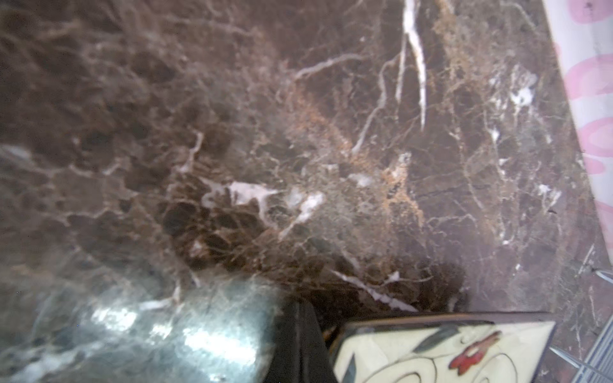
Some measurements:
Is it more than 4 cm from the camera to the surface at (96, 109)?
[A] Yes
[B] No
A

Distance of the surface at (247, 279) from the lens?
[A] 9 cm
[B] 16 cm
A

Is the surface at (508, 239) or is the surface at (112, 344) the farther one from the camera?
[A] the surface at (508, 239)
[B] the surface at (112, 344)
A

